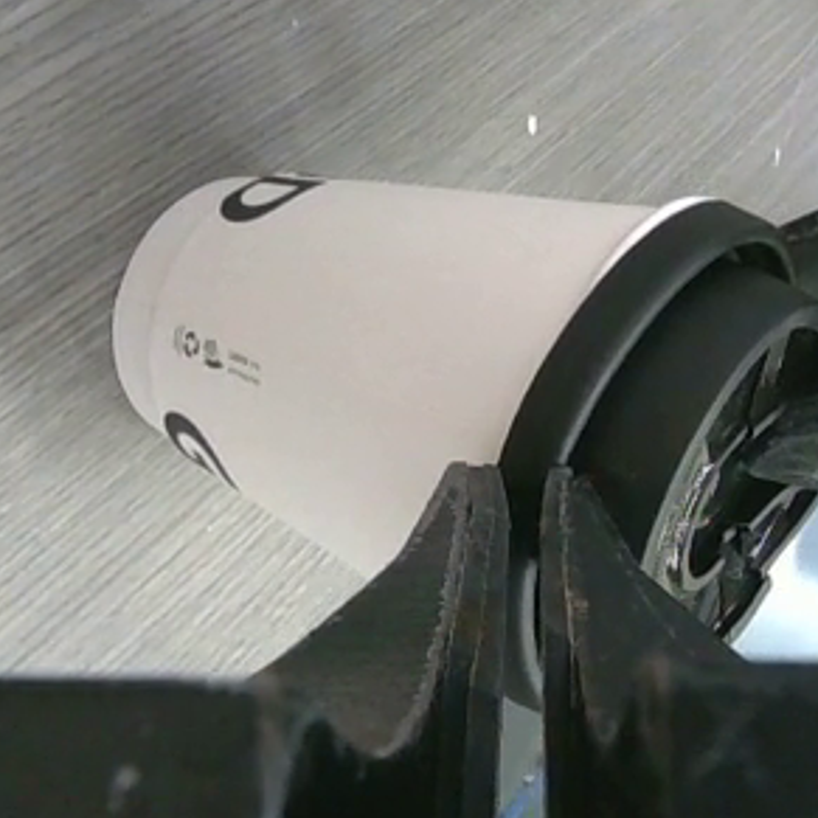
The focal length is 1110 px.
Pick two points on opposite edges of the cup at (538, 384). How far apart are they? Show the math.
True span ≈ 12.5 cm
Endpoints: (245, 178), (774, 549)
Span in pixels = √((774 - 245)² + (549 - 178)²) = 646 px
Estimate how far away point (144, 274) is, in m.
0.213
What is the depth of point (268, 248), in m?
0.195
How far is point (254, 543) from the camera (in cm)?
26.9
